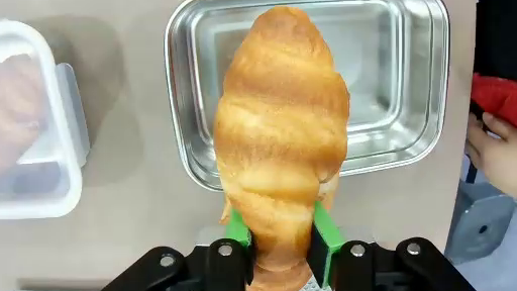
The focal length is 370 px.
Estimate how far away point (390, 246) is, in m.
0.35
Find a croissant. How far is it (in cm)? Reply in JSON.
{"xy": [280, 126], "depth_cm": 11.6}
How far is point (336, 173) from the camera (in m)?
0.13
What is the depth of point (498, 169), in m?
0.40
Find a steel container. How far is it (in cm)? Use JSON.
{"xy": [433, 86], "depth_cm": 25.1}
